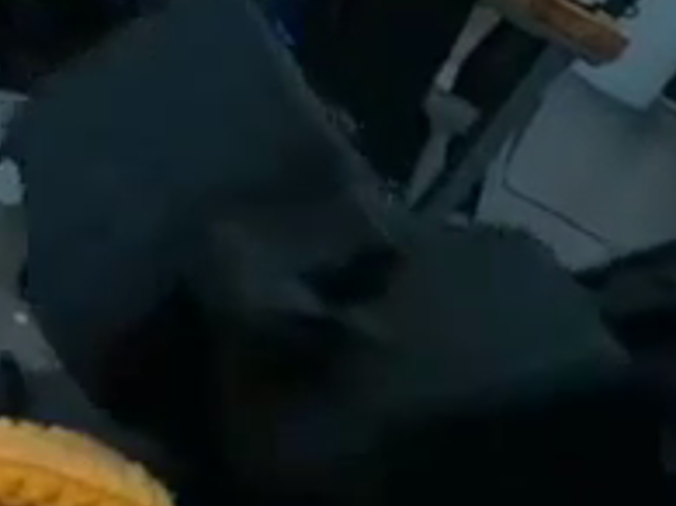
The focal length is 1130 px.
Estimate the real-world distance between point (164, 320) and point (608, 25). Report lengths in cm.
218.0 cm
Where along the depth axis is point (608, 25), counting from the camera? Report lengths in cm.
220.1 cm
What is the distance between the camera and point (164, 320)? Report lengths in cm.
10.9 cm
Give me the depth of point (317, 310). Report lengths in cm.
10.6 cm
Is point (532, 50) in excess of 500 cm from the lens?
no
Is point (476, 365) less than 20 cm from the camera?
yes
